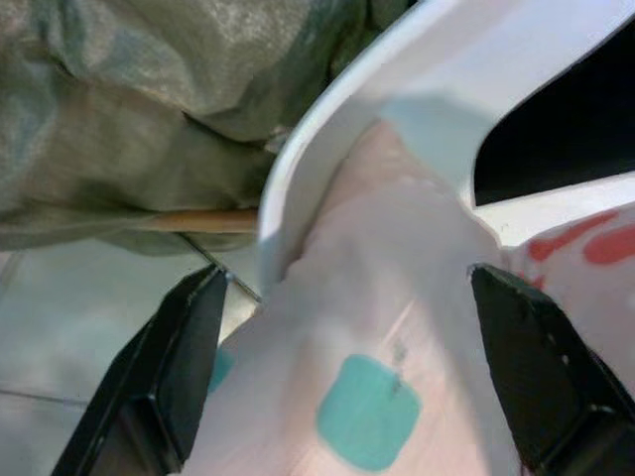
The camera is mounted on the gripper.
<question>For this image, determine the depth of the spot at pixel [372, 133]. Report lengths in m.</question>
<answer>~0.345 metres</answer>
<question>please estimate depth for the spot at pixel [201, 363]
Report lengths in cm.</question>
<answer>~9.0 centimetres</answer>
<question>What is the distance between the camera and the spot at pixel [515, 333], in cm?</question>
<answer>~9.1 centimetres</answer>
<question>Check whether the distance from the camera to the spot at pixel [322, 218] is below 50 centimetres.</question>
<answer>yes</answer>
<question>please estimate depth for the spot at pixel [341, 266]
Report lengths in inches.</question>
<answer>~10.8 inches</answer>
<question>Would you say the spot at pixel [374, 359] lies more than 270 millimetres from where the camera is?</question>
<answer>no</answer>
